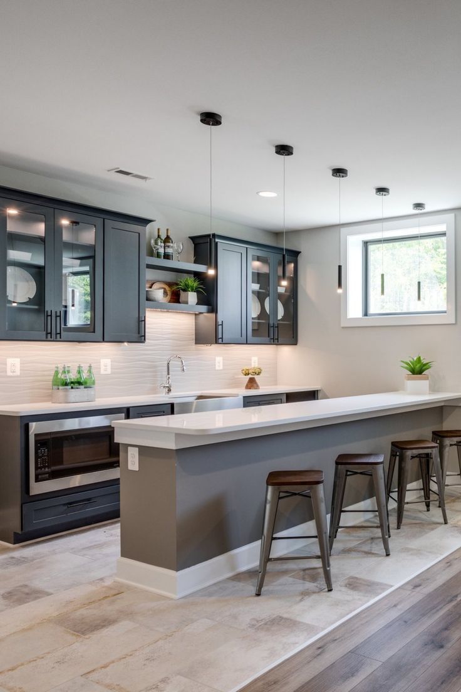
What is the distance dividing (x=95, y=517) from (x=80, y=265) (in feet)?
6.16

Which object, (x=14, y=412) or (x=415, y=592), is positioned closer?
(x=415, y=592)

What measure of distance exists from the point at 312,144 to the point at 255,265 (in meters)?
2.46

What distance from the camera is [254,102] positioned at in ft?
11.0

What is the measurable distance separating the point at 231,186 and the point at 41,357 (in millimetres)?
2048

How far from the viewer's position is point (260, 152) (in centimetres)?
421

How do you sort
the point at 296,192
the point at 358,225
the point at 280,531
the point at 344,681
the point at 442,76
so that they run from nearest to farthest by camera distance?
1. the point at 344,681
2. the point at 442,76
3. the point at 280,531
4. the point at 296,192
5. the point at 358,225

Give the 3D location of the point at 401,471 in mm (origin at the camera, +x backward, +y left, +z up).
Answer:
(-4523, -1238, -903)

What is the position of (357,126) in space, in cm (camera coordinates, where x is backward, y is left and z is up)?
(-372, -75, 131)

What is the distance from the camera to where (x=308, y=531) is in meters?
4.12

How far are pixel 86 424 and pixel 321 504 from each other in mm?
1954

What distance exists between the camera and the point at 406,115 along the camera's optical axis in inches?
140

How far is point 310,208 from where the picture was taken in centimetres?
592

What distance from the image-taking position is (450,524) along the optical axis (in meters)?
4.50

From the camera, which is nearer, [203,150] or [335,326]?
[203,150]

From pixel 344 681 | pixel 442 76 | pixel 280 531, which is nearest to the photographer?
pixel 344 681

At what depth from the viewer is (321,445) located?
4258 mm

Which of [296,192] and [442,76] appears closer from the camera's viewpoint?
[442,76]

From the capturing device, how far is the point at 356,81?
122 inches

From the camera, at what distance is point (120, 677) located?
2352 mm

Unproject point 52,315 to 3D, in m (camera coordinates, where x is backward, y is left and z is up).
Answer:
(-4.54, 1.29, 0.22)

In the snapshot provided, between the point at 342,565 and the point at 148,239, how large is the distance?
335 centimetres

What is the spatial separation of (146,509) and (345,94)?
242cm
